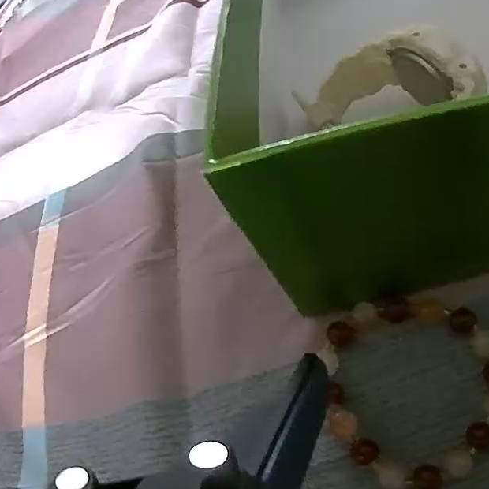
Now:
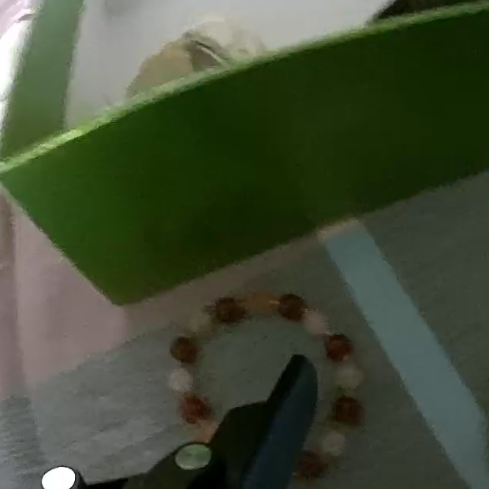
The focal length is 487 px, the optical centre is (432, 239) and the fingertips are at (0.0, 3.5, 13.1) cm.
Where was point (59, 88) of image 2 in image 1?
[253, 84]
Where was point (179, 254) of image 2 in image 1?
[387, 275]
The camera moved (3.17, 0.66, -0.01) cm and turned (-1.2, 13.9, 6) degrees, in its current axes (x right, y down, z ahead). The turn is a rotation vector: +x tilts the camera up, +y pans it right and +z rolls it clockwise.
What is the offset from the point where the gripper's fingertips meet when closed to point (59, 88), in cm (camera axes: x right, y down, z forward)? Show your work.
Same point in image 1: (253, 84)
Lens distortion: too large to triangulate
Depth ≈ 12.7 cm
Right of the camera ≈ -13.1 cm
Down from the camera ≈ -5.3 cm
Offset = (right, down, depth) - fingertips = (-13.1, -5.3, 12.7) - (0.0, 3.5, 13.1) = (-13.1, -8.8, -0.4) cm
Between the fingers? no
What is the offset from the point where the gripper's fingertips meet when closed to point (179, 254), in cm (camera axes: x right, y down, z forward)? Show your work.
Same point in image 1: (387, 275)
Lens distortion: too large to triangulate
Depth ≈ 13.1 cm
Right of the camera ≈ -7.5 cm
Down from the camera ≈ 0.4 cm
Offset = (right, down, depth) - fingertips = (-7.5, 0.4, 13.1) - (0.0, 3.5, 13.1) = (-7.5, -3.1, 0.0) cm
Between the fingers? no
